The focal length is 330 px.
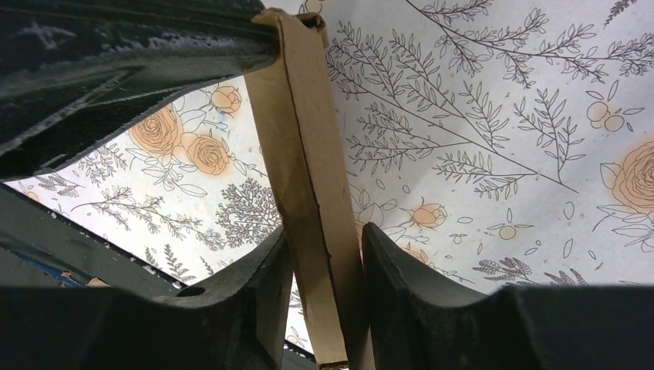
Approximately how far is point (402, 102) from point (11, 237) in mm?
341

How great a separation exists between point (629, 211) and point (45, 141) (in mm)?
258

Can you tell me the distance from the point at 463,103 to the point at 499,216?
70 mm

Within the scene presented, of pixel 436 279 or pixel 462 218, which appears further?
pixel 462 218

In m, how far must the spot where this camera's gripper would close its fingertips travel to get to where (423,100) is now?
0.088

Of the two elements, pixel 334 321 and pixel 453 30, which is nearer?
pixel 334 321

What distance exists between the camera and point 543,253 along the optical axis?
197 millimetres

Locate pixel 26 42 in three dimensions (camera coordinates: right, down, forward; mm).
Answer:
(-49, -24, 54)

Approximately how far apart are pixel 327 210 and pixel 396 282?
39 millimetres

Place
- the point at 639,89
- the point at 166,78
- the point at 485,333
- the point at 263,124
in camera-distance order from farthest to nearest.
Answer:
the point at 639,89, the point at 263,124, the point at 166,78, the point at 485,333

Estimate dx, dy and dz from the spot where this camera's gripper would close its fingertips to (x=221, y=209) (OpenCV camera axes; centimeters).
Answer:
(-7.4, -0.4, 8.2)

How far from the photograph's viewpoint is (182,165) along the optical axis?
0.735 feet

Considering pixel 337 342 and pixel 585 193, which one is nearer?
pixel 337 342

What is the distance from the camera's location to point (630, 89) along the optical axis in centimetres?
15.7

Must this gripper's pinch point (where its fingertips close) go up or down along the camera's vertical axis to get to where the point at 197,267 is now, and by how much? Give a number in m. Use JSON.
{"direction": "down", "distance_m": 0.042}

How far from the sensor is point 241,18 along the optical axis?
8.4 centimetres

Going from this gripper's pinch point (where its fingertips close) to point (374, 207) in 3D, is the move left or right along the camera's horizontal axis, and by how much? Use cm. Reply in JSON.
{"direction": "right", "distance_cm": 2.8}

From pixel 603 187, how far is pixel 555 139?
0.038m

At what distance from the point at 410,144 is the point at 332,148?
8.3 cm

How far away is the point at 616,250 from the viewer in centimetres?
18.8

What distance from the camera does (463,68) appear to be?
0.553 ft

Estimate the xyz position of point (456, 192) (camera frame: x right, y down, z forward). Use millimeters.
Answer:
(73, 2, 193)

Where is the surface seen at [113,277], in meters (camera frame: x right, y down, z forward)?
(-0.183, 0.075, 0.279)

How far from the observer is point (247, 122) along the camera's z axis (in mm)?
203

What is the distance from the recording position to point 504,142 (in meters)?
0.178

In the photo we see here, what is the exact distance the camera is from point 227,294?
71mm

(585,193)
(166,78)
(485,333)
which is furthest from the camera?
(585,193)
